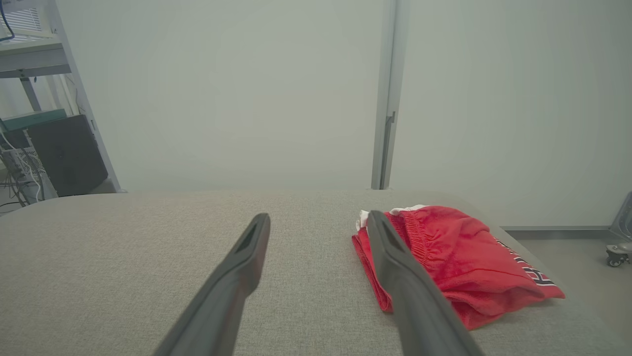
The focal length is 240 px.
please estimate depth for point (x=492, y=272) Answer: That's 25.2 cm.
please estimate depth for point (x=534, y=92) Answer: That's 75.4 cm.
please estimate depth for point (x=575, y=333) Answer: That's 23.5 cm.
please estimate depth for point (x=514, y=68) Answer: That's 72.8 cm.
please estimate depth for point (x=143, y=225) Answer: That's 43.2 cm.
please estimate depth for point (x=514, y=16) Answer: That's 67.0 cm.
